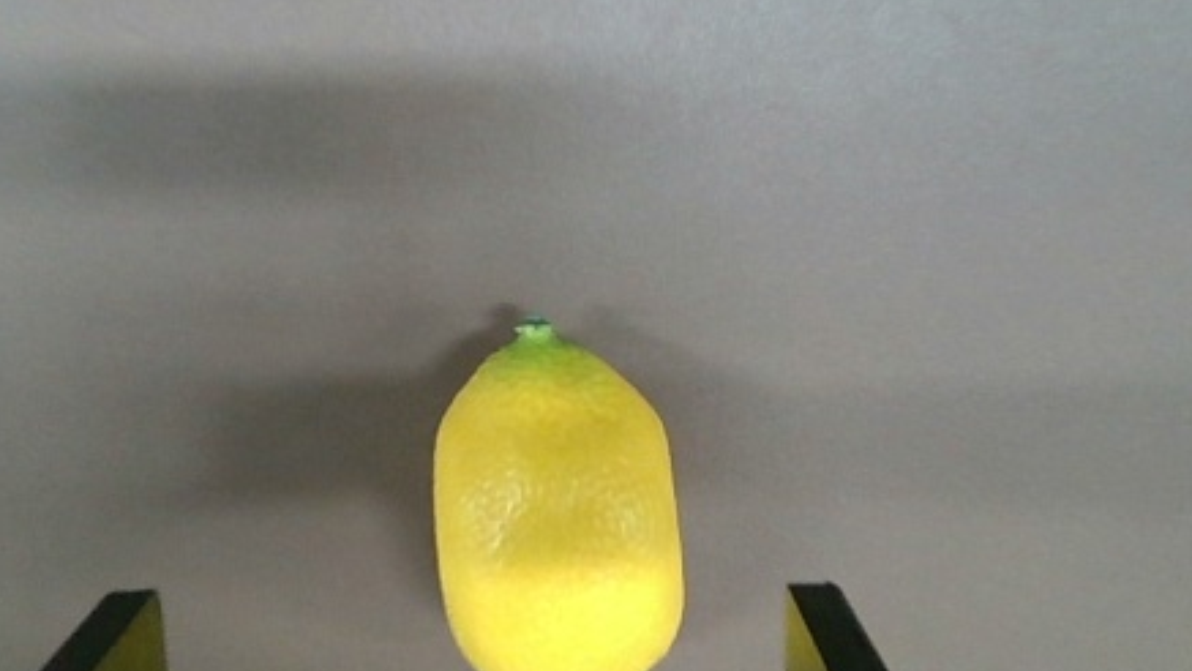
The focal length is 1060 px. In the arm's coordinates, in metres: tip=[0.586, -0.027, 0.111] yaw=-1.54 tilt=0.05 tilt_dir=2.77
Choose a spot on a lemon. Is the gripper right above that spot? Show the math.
Lemon: at (560, 511)
Going straight down, the gripper lands at: (497, 455)
Gap right in the image ~ 0.014 m
Gap up in the image ~ -0.010 m
Image right, in the arm's axes = (cos(yaw), sin(yaw)) = (cos(-1.54), sin(-1.54)) = (0.031, -1.000)
Image up, in the arm's axes = (-sin(yaw), cos(yaw)) = (1.000, 0.031)
Move = gap right * image right + gap up * image up = 0.014 * (0.031, -1.000) + (-0.010) * (1.000, 0.031) = (-0.010, -0.014) m
Target = tip + move = (0.586, -0.027) + (-0.010, -0.014) = (0.576, -0.041) m
Length of the move = sqrt((-0.010)**2 + (-0.014)**2) = 0.017 m
Lined up (within 0.02 m)? 0.017 < 0.02, so yes
